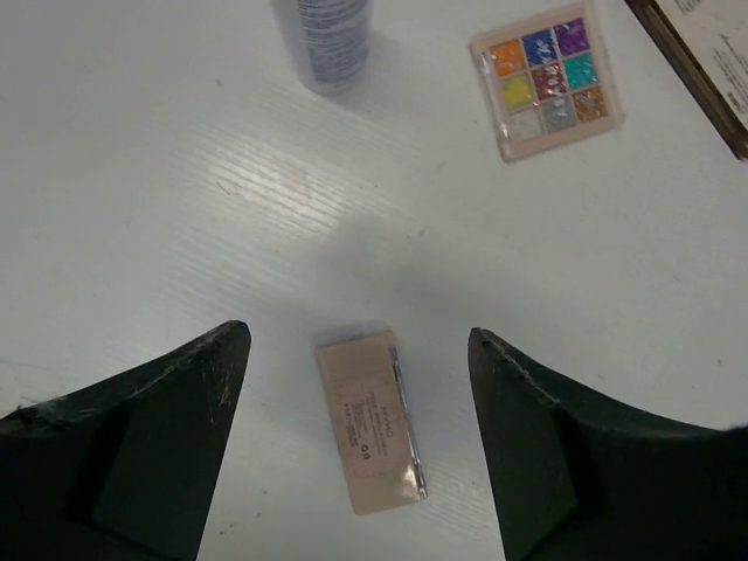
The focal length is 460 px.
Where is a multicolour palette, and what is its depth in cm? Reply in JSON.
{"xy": [544, 69], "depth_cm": 25.9}
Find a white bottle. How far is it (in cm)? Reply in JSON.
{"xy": [325, 32], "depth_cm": 17.8}
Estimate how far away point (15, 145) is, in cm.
25.1
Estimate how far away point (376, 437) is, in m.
0.270
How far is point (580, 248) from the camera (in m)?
0.274
